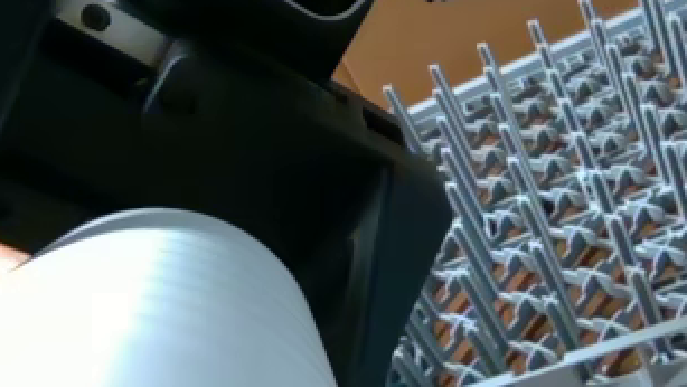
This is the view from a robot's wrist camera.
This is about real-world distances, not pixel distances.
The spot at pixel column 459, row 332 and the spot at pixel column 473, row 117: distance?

0.284 m

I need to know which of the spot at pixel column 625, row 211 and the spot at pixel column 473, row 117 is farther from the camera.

The spot at pixel column 473, row 117

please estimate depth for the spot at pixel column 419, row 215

0.166 m

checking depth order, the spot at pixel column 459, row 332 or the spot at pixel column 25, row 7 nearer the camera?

The spot at pixel column 25, row 7

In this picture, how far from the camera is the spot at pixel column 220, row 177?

0.166 m

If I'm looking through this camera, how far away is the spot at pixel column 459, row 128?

0.734 m

